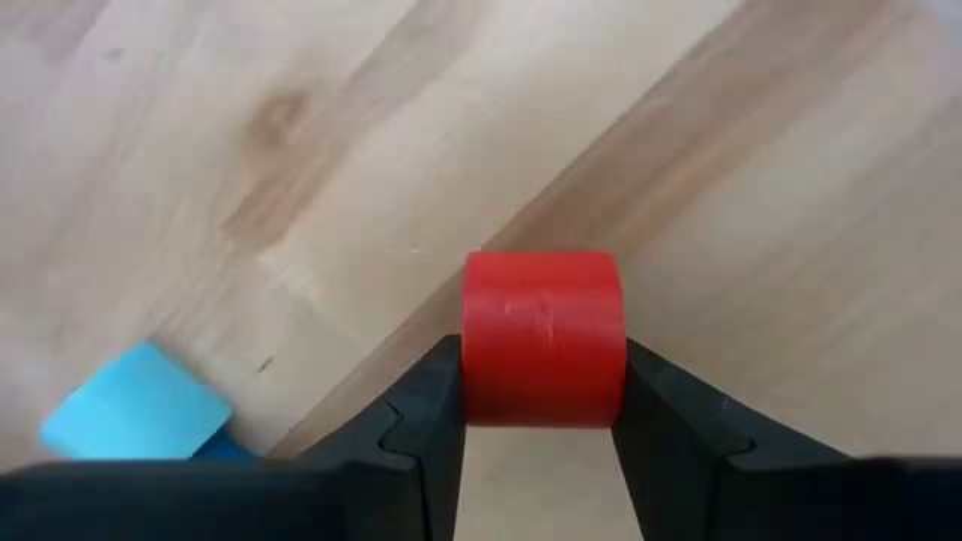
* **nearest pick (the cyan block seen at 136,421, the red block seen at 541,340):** red block
